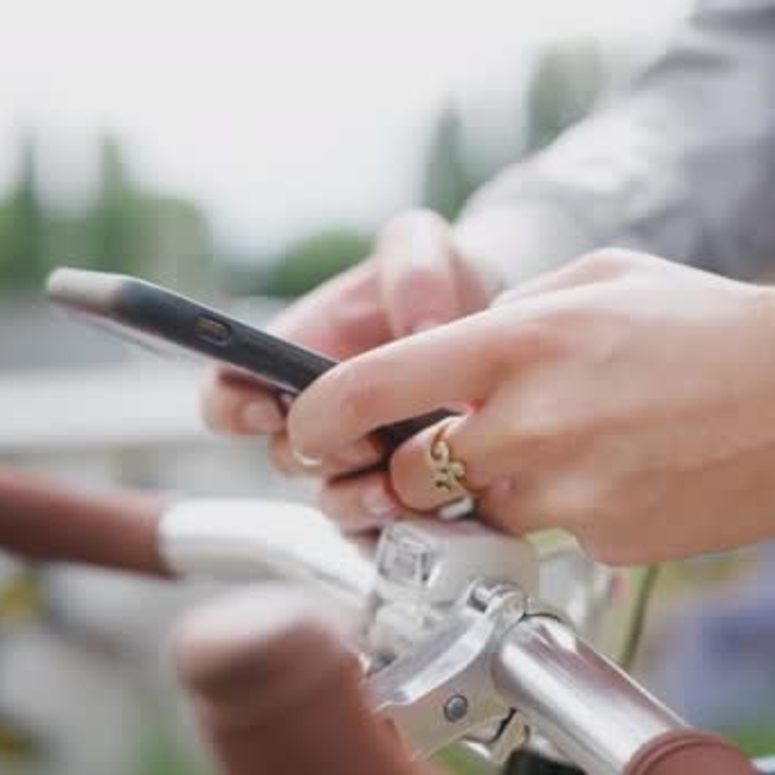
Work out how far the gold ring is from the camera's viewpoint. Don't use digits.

twenty-three inches

